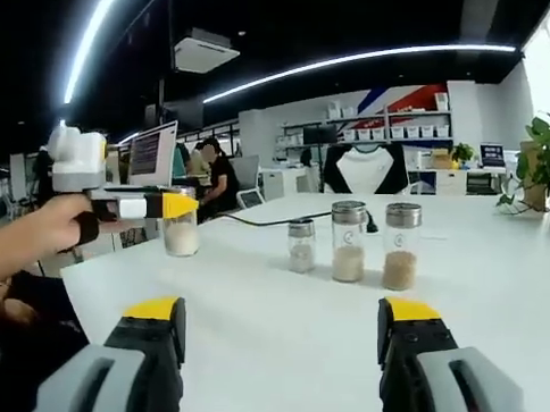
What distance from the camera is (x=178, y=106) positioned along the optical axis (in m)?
1.921

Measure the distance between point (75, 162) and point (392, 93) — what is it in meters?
5.558

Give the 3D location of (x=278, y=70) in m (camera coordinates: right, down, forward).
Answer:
(0.064, -2.580, 4.062)

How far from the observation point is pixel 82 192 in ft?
0.644

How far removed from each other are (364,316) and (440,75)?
5372 mm

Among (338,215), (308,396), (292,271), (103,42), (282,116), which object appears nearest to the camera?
(308,396)

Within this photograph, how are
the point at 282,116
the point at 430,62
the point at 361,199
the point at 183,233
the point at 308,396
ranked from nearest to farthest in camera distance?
the point at 308,396 → the point at 183,233 → the point at 361,199 → the point at 430,62 → the point at 282,116

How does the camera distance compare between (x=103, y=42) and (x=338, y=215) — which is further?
(x=103, y=42)

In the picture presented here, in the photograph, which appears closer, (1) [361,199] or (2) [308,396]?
(2) [308,396]

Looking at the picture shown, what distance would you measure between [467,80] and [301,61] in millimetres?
3489

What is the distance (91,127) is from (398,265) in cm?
633.0

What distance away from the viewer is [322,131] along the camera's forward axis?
379.3cm

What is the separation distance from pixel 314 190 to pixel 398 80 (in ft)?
10.227

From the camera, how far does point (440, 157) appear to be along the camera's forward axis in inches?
91.12

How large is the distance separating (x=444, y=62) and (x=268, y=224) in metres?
5.002

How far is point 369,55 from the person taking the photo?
2953 mm

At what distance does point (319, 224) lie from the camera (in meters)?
0.703

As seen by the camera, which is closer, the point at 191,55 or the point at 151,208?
the point at 151,208

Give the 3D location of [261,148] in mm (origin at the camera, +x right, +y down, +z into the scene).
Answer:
(-313, -1368, 5544)

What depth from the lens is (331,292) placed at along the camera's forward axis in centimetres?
33.4

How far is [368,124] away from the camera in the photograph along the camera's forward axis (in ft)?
15.551

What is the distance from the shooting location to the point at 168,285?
1.237 ft

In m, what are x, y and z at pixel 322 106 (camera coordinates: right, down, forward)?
(1.101, -2.340, 5.195)
